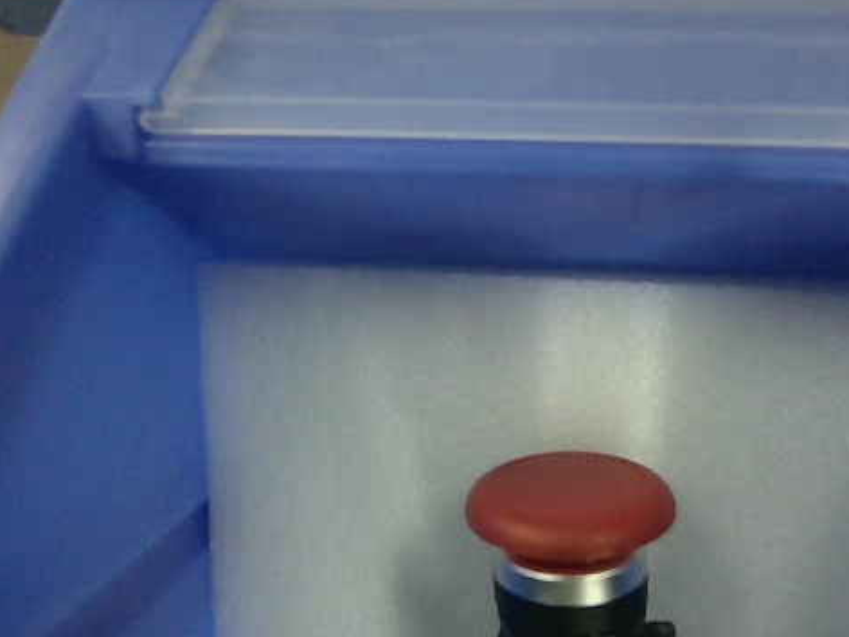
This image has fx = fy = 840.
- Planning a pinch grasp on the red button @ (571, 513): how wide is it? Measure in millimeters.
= 39
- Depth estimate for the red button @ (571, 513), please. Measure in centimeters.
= 14.7
